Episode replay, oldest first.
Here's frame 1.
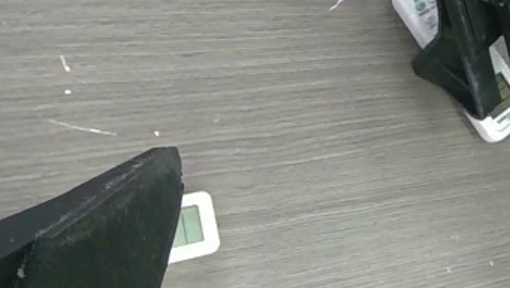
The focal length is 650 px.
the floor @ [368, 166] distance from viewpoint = 0.43 metres
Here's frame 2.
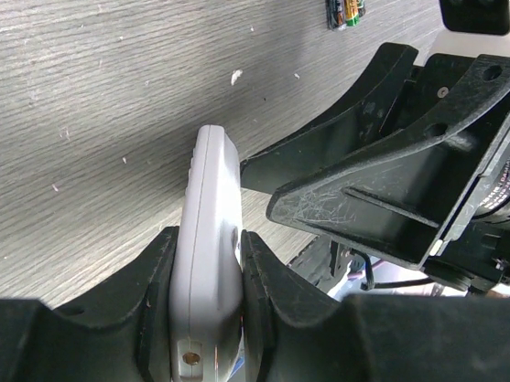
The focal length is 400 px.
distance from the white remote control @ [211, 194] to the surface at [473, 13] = 0.17 metres
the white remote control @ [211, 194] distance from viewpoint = 0.14 metres
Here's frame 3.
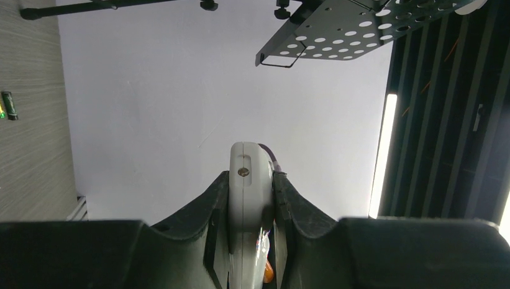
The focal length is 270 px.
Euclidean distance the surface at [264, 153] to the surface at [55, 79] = 0.62 metres
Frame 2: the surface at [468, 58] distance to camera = 0.20 metres
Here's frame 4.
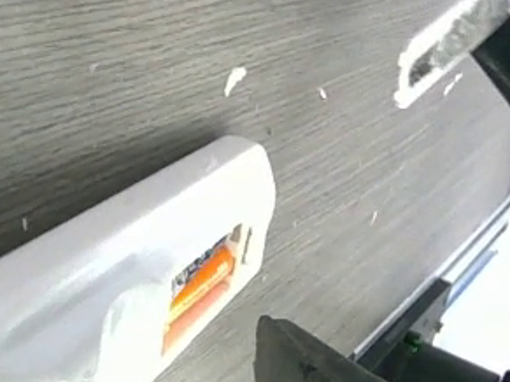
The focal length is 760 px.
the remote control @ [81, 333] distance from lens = 0.14 metres
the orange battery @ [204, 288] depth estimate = 0.18 metres
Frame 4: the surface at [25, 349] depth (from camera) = 0.12 metres
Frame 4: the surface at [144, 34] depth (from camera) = 0.17 metres
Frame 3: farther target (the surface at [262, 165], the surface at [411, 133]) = the surface at [411, 133]
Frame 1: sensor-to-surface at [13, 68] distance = 0.40 metres
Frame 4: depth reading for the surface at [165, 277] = 0.16 metres
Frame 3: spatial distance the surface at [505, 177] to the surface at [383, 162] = 0.90 metres
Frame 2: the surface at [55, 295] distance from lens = 0.17 metres
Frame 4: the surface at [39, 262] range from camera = 0.14 metres
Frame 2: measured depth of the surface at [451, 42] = 0.23 metres
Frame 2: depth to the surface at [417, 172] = 0.19 metres
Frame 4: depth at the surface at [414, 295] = 0.54 metres
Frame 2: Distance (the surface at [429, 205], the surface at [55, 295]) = 0.18 metres
